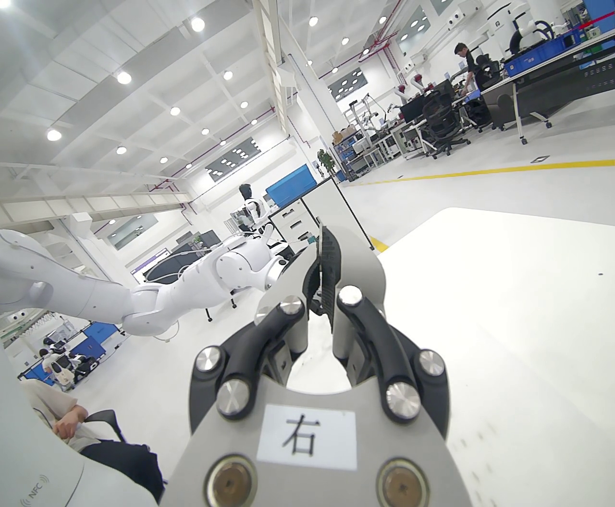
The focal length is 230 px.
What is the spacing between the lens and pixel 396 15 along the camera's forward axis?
5257 millimetres

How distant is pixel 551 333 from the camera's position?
0.768 ft

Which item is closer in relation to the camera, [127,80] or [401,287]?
[401,287]

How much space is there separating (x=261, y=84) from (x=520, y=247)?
20.319 feet

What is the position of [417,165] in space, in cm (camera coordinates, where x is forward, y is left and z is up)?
(437.9, -212.1, 149.8)

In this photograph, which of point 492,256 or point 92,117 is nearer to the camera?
point 492,256

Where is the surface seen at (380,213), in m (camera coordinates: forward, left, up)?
(3.322, -1.055, 0.427)

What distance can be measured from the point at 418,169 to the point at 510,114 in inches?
58.80

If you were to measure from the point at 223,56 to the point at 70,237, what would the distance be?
179.32 inches

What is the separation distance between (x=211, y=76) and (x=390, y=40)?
511.6 cm

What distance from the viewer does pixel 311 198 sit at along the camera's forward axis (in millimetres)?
2296

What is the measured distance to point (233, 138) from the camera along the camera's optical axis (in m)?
6.113

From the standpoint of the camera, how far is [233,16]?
9.662ft

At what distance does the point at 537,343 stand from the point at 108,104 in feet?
15.336

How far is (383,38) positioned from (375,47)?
31.1cm

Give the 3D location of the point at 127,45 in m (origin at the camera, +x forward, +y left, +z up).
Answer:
(2.475, 2.182, 2.378)

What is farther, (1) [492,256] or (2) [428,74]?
(2) [428,74]

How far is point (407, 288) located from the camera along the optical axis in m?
0.460

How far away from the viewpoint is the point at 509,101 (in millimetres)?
2638

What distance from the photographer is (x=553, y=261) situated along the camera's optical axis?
302mm

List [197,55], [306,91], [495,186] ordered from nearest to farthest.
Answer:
[495,186] → [197,55] → [306,91]

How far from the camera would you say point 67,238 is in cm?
419.1

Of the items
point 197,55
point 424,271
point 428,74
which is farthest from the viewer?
point 428,74
